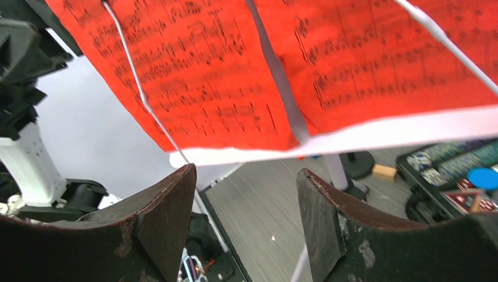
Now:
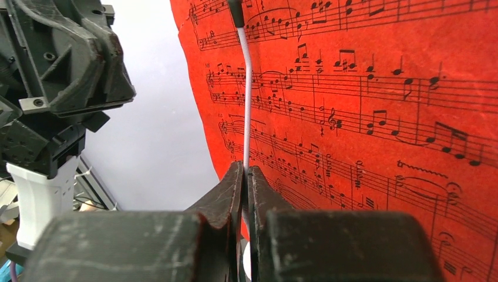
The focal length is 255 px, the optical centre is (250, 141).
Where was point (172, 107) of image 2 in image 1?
[106, 98]
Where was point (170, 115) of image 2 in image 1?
[106, 105]
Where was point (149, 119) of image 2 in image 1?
[89, 114]
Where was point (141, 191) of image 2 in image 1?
[107, 181]
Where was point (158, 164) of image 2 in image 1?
[113, 151]
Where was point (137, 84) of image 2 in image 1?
[66, 87]
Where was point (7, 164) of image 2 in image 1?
out of view
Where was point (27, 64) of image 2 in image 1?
out of view
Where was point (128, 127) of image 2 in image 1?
[73, 127]
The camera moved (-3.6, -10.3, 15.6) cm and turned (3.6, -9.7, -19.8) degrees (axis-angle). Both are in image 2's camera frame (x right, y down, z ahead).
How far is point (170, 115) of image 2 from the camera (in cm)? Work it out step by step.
Match in image 1: (106, 105)
Lens distortion: small
Without the rotation = (106, 105) rotated by (-3.6, 9.7, 19.8) degrees = (175, 87)
Shift in y = 87 − 115 = -28 px
Pixels from centre = 87 − 141 = -54 px
Depth = (focal length × move down − pixels from centre × move ahead) / shift = (255 × (-10.3) − (-54) × 15.6) / (-28) = (-2626.5 − (-842.4)) / (-28) = -1784.1 / (-28) = 63.7 cm
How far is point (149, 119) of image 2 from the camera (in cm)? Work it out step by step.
Match in image 1: (89, 114)
Lens distortion: small
Without the rotation = (89, 114) rotated by (-3.6, 9.7, 19.8) degrees = (158, 90)
Shift in y = 90 − 119 = -29 px
Pixels from centre = 90 − 141 = -51 px
Depth = (focal length × move down − pixels from centre × move ahead) / shift = (255 × (-10.3) − (-51) × 15.6) / (-29) = (-2626.5 − (-795.6)) / (-29) = -1830.9 / (-29) = 63.1 cm
